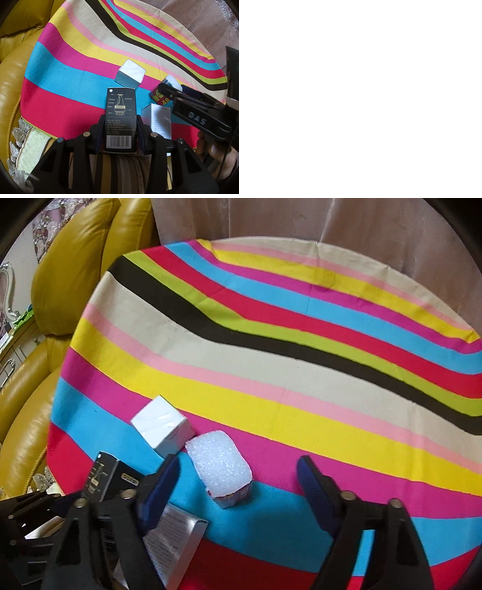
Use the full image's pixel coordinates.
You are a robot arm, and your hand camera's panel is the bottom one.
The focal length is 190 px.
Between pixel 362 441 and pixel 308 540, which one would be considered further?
pixel 362 441

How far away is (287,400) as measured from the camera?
0.198 m

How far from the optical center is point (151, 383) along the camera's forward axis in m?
0.224

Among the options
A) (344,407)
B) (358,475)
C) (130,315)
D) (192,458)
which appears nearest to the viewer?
(192,458)

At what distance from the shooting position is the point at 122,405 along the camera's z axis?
206mm

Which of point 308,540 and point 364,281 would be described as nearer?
point 308,540

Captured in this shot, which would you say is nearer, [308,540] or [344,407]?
[308,540]

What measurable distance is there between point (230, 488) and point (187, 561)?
0.078 meters

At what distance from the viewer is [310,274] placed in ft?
1.039

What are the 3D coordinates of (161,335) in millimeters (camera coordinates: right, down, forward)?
(-117, -105, 250)

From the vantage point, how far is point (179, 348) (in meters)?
0.257

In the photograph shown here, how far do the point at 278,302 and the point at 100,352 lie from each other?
33.4 cm

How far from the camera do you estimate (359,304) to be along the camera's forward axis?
0.297 m

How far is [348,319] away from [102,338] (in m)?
0.436

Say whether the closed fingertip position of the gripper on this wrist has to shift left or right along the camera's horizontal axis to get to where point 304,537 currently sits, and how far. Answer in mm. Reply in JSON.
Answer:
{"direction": "right", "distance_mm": 52}

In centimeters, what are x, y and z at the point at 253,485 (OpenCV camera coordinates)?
(1.2, 6.7, 14.5)

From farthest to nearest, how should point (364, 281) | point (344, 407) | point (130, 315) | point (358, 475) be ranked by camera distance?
1. point (364, 281)
2. point (130, 315)
3. point (344, 407)
4. point (358, 475)

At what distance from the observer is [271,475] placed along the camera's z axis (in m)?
0.150

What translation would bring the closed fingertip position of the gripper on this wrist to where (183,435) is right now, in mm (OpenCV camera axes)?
(-50, -10, 30)

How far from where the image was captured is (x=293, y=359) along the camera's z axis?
0.240 metres

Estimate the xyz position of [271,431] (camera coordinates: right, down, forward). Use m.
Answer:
(0.033, 0.025, 0.176)

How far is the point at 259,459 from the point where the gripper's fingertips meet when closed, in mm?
37

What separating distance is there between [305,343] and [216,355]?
0.449 ft

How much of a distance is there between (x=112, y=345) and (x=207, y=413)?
0.595 ft

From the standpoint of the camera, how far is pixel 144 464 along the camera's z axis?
15.9 centimetres

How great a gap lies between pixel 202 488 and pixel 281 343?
0.222m

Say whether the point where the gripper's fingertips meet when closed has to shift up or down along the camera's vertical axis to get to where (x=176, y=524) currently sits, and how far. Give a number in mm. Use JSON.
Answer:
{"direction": "down", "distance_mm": 39}
